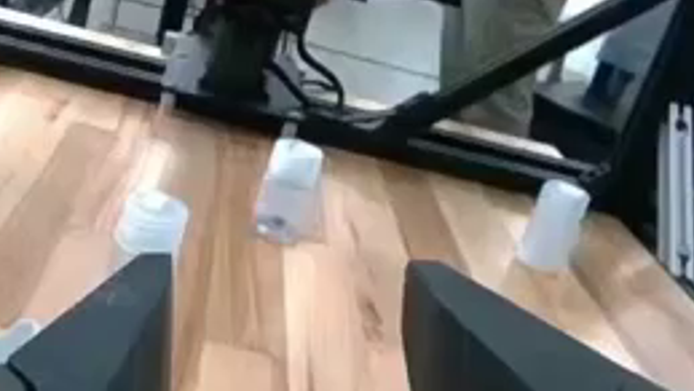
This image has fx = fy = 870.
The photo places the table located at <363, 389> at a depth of 0.458 m.
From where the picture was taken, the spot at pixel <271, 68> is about 0.769 m away.
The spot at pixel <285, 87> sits 0.782 m from the camera.
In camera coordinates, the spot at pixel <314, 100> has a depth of 0.782 m.
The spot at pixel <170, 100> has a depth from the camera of 0.735 m.
